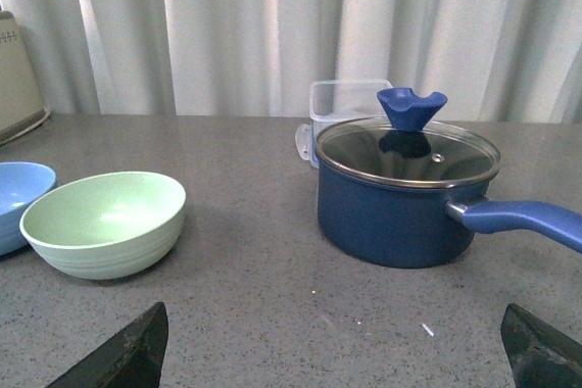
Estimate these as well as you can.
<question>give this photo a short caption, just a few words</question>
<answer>cookware and bowls on a speckled counter</answer>
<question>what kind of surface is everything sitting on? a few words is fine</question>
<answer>a speckled grey-brown countertop</answer>
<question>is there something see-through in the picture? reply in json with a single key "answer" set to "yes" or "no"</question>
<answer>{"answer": "yes"}</answer>
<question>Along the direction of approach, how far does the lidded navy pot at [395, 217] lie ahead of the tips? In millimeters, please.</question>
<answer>220</answer>
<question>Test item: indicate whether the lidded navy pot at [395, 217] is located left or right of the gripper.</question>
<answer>right</answer>
